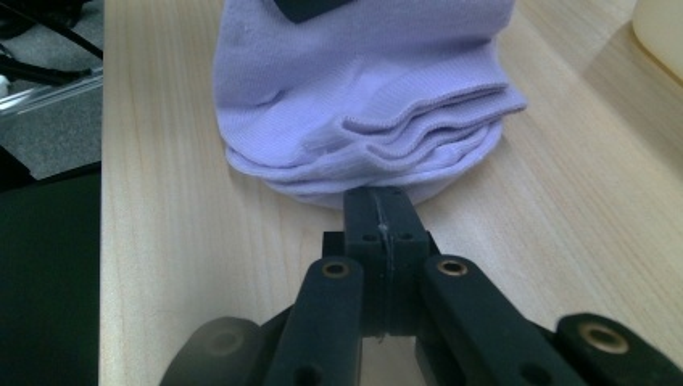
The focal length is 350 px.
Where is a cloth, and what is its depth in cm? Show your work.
Pixel: (366, 95)
Edges: (216, 103), (524, 103)
Size in pixels = 524 - 216 = 308 px
Actual size ≈ 10.3 cm
Distance from the camera = focal length × actual size / size in pixels = 350 × 10.3 / 308 = 11.7 cm
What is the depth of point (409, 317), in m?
0.074
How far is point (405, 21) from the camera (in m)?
0.107
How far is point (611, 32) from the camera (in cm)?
14.3
